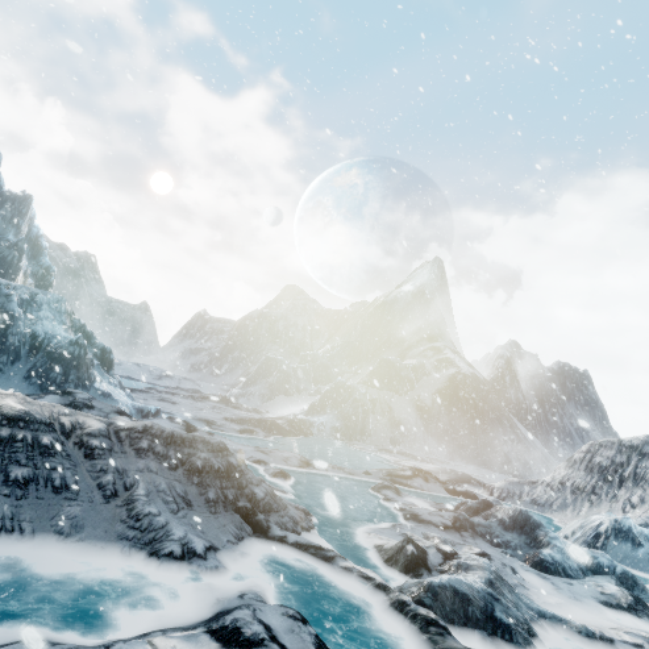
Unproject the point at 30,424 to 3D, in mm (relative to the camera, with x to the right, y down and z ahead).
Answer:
(-5738, 1939, 8020)

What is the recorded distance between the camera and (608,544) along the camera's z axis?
52.4 ft

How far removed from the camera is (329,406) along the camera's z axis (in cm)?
4524

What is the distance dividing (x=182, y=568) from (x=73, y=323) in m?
20.6

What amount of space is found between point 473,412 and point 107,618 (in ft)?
155

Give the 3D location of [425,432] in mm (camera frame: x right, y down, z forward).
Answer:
(10359, 11084, 45963)

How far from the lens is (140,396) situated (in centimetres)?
3093

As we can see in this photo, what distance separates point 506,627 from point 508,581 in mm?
3170

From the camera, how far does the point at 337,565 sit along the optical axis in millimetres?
8314

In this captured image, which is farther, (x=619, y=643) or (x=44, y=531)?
(x=619, y=643)

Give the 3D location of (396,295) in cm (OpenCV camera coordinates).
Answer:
(1267, -538, 7628)

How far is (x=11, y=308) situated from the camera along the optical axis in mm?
18590

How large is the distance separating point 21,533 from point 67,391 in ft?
36.1

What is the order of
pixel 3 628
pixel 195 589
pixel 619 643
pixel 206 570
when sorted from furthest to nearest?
pixel 619 643
pixel 206 570
pixel 195 589
pixel 3 628

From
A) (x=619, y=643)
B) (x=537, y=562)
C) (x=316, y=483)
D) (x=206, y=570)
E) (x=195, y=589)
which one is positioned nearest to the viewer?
(x=195, y=589)

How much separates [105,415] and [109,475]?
833cm

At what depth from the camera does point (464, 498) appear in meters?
22.0

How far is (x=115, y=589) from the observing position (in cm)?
590

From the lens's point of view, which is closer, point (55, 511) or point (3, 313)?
point (55, 511)

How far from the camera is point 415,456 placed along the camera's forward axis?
3676 cm

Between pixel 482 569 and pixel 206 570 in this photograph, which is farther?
pixel 482 569

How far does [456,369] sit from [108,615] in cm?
5452

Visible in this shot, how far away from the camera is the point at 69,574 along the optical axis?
5.84 metres
